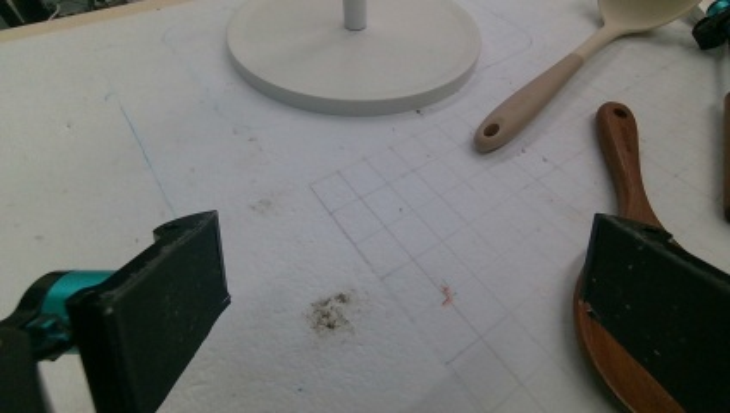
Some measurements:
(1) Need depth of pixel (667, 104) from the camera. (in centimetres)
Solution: 28.2 cm
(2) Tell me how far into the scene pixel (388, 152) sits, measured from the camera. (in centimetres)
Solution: 23.7 cm
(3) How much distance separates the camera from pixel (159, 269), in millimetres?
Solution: 65 mm
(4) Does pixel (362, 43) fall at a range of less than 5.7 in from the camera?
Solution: No
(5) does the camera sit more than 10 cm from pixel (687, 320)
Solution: No
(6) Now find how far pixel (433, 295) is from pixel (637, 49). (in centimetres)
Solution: 32.0 cm
